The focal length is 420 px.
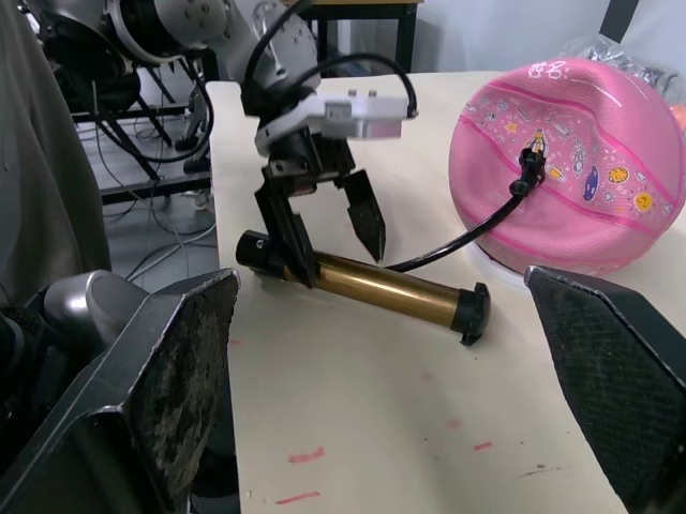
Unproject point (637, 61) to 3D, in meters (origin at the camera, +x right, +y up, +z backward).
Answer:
(0.484, 0.319, -0.678)

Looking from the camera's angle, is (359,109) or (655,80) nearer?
(359,109)

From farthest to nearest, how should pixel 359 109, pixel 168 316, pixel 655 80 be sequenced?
pixel 655 80
pixel 359 109
pixel 168 316

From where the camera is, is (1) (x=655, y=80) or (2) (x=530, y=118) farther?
(1) (x=655, y=80)

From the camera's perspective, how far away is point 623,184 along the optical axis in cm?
25.9

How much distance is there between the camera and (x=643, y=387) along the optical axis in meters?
0.063

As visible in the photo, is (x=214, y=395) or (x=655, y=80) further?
(x=655, y=80)

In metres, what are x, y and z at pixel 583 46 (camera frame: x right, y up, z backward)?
(0.442, 0.384, -0.757)

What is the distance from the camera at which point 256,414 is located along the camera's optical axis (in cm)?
25.6

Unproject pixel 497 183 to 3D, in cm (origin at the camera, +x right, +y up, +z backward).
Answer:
(12.1, 5.6, -32.8)

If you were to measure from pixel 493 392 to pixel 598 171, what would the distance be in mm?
161

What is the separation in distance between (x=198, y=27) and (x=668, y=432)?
0.320m

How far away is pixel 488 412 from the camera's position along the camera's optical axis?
0.852ft

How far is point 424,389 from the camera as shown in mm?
273

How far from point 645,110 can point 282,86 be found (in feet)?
0.786

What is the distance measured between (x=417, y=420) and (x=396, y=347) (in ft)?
0.186

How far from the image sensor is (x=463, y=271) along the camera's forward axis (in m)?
0.365

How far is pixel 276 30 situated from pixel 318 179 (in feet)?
0.339

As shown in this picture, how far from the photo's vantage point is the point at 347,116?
0.264 metres

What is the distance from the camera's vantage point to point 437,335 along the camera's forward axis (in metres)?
0.308

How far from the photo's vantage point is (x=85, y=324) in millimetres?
302

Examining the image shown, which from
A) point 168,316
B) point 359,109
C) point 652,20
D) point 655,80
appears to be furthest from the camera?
point 652,20

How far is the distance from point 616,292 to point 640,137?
9.76 inches
